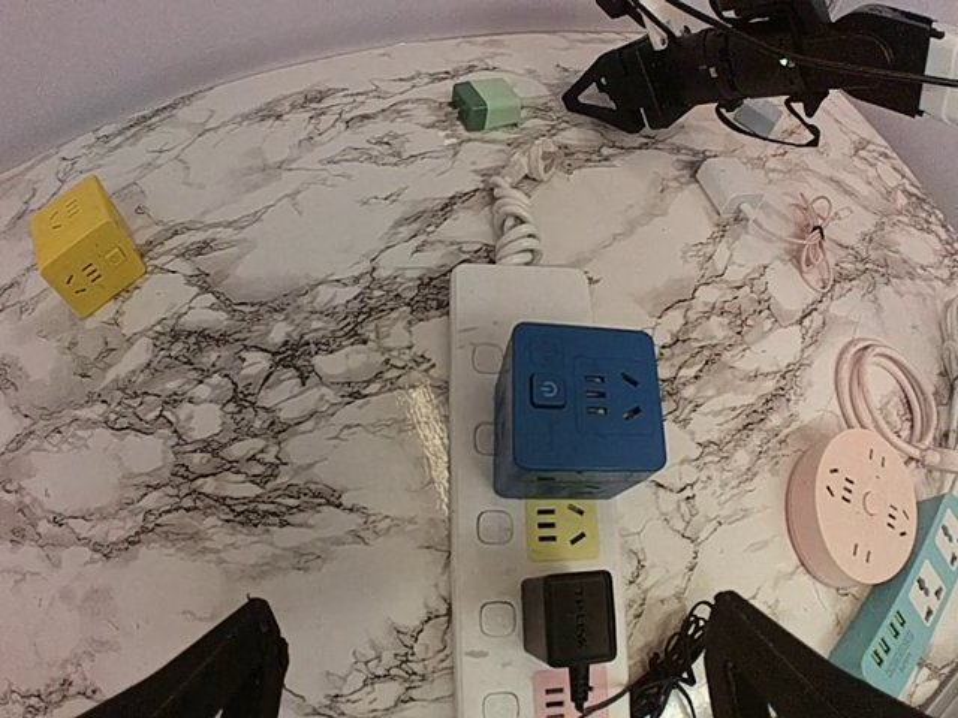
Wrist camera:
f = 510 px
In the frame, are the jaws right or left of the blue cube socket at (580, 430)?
left

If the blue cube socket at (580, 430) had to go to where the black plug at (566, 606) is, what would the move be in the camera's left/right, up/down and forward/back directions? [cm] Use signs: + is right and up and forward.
(-0.5, -6.2, -1.6)

